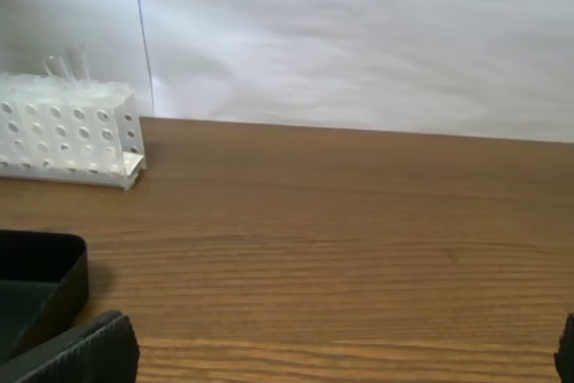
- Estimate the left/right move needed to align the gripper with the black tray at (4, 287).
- 10.3 inches to the left.
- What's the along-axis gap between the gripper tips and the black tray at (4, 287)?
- About 7.2 inches.
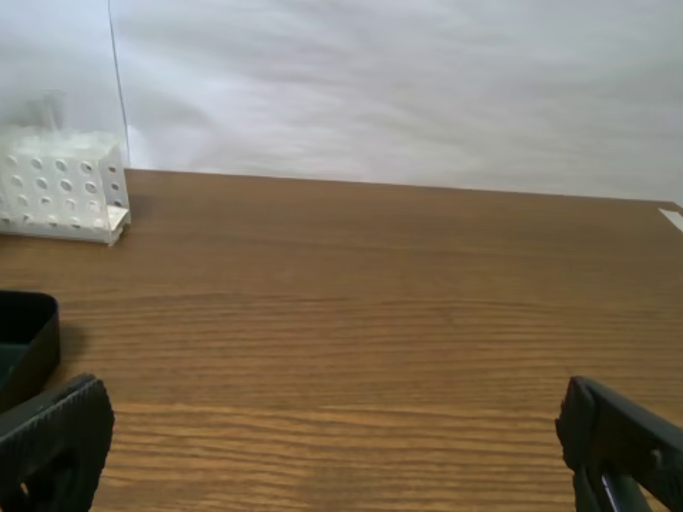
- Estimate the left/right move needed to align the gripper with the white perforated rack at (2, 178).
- 11.9 inches to the left.
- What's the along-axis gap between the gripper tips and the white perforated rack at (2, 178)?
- About 12.6 inches.
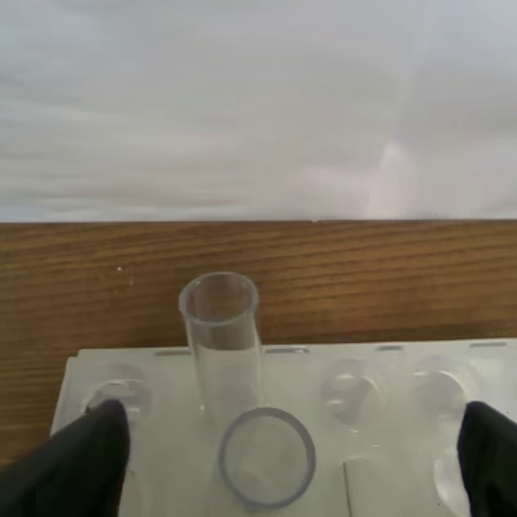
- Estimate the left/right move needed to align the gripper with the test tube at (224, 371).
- 0.8 inches to the left.
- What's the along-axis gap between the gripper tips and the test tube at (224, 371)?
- About 1.3 inches.
